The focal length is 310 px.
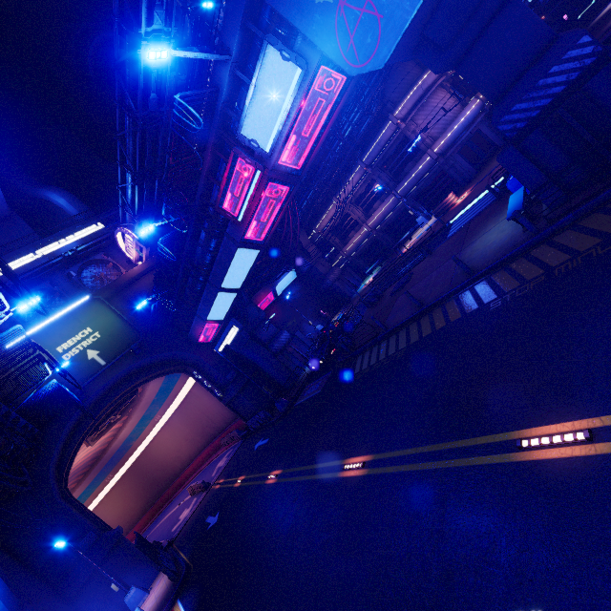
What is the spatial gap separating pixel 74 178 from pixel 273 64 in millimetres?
53209

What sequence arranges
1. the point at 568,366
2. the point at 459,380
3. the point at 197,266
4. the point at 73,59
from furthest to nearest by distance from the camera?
the point at 73,59, the point at 197,266, the point at 459,380, the point at 568,366

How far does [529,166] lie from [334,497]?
12.9 meters

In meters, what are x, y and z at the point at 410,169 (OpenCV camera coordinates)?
(10.17, -13.23, 29.72)

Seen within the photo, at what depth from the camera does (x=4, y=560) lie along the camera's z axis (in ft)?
54.6

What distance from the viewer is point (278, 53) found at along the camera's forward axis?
10016mm

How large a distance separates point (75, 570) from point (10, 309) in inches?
699

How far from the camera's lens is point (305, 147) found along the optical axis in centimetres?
1274

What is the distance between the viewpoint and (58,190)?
115ft

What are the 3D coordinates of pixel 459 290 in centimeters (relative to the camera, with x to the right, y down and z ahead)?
(657, -63, 1302)

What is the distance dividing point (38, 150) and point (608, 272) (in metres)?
67.7

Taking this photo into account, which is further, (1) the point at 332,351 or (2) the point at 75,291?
(2) the point at 75,291

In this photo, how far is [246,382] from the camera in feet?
94.2

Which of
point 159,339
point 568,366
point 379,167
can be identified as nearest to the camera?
point 568,366

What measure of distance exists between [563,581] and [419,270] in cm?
1765

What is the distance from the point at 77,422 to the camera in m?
24.0

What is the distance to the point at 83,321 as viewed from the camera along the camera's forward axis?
81.6ft

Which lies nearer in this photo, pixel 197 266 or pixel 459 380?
pixel 459 380

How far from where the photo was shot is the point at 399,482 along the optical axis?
25.5 feet

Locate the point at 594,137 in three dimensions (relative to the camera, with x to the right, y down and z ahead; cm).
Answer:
(871, -506, 922)

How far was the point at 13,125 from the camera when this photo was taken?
157ft

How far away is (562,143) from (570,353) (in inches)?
301

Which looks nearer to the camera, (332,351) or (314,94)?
(314,94)
